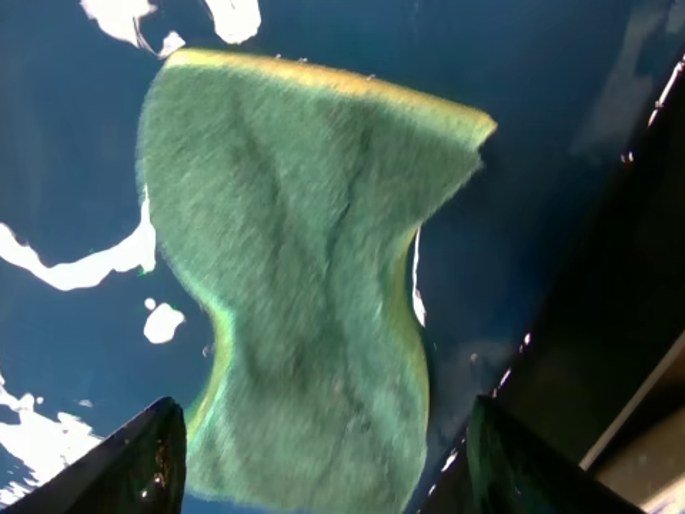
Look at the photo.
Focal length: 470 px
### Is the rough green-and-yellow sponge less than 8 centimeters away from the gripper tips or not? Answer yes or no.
yes

